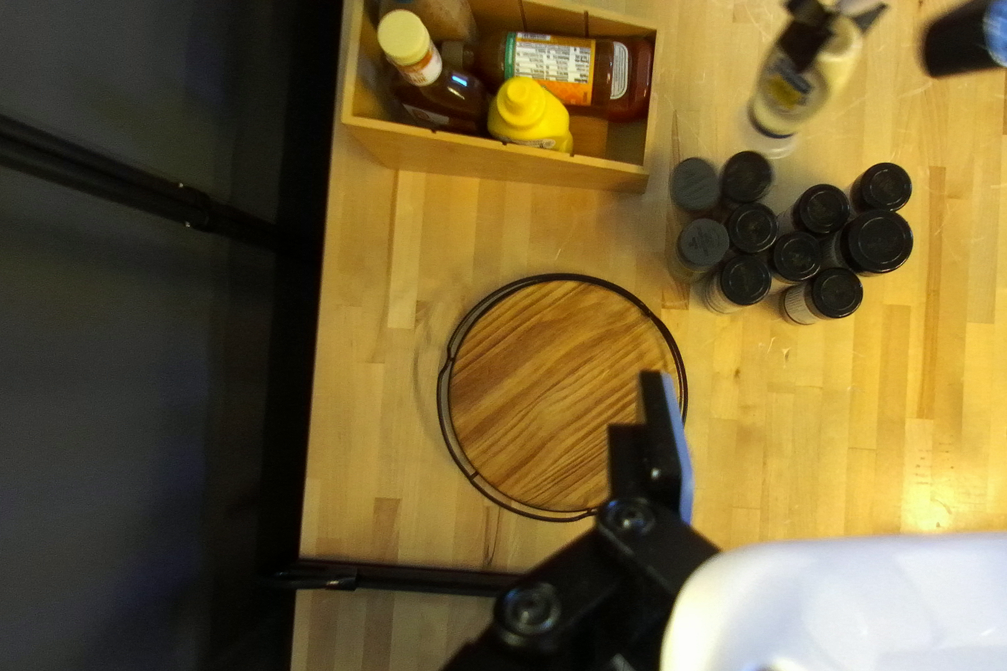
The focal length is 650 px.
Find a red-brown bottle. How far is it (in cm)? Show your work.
Pixel: (620, 77)
Edge pixels: (479, 72), (651, 80)
Size in pixels = √((651 − 479)² + (80 − 72)²) = 172 px
Physical size ≈ 16.3 cm
Depth = focal length × physical size / size in pixels = 650 × 16.3 / 172 = 61.6 cm
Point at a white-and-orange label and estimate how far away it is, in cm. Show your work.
Pixel: (551, 62)
Edge pixels: (504, 63), (593, 73)
Size in pixels = √((593 − 504)² + (73 − 63)²) = 90 px
Physical size ≈ 7.9 cm
Depth = focal length × physical size / size in pixels = 650 × 7.9 / 90 = 57.1 cm
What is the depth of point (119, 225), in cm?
61.6
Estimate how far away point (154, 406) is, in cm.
66.1
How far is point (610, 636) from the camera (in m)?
0.103
